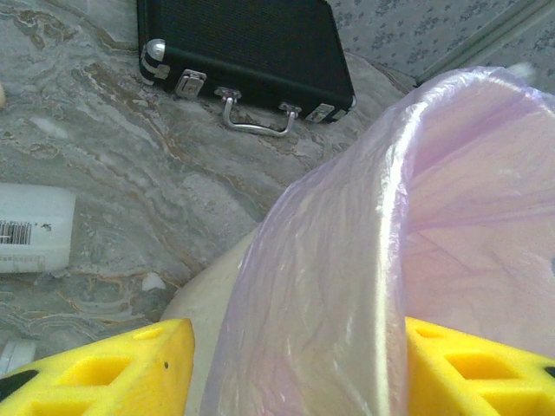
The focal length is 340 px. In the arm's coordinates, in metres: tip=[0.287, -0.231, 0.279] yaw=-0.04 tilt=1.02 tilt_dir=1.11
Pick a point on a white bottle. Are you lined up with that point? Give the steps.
White bottle: at (35, 212)
Where the gripper would land if it went straight down: (286, 336)
Offset right in the picture: about -0.085 m
Offset up in the picture: about 0.093 m
Picture right, in the arm's axes = (cos(yaw), sin(yaw)) = (cos(-0.04), sin(-0.04)) = (0.999, -0.040)
Picture up, in the arm's axes = (-sin(yaw), cos(yaw)) = (0.040, 0.999)
Move = offset right * picture right + offset up * picture up = -0.085 * (0.999, -0.040) + 0.093 * (0.040, 0.999) = (-0.081, 0.096) m
Goal = tip + move = (0.287, -0.231) + (-0.081, 0.096) = (0.206, -0.135) m
Distance to move = sqrt((-0.081)^2 + 0.096^2) = 0.126 m
Lined up (within 0.02 m)? 0.126 >= 0.02, so no
